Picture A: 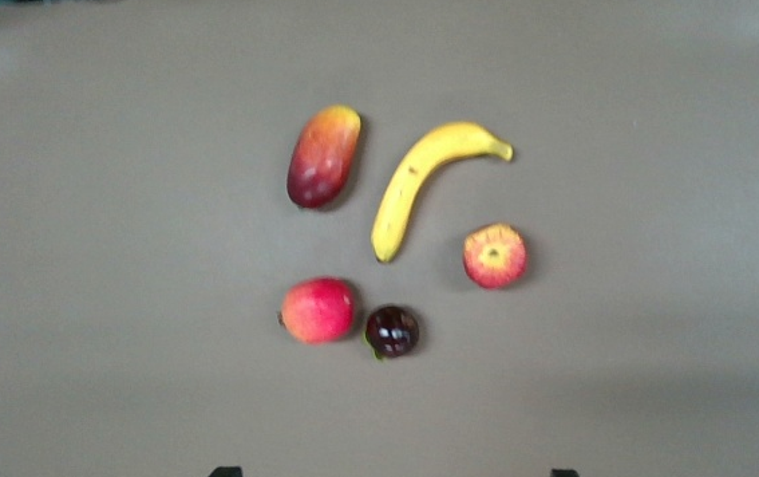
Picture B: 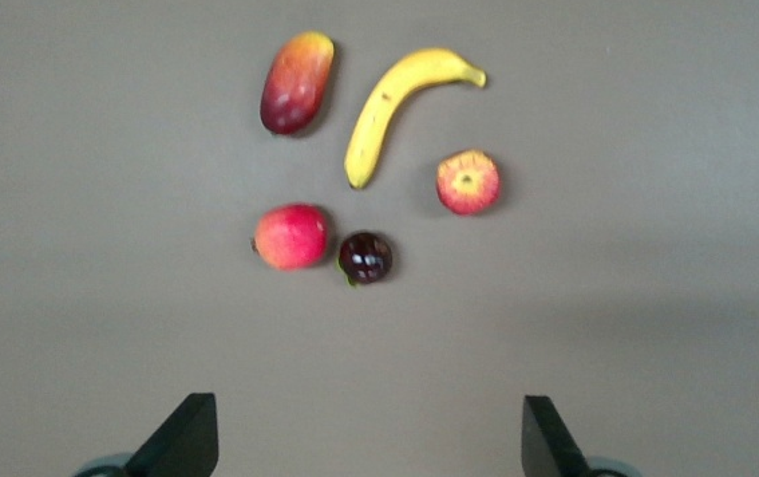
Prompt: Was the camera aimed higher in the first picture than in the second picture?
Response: yes

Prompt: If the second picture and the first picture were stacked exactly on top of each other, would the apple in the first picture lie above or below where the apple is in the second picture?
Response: below

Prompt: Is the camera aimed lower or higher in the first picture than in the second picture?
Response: higher

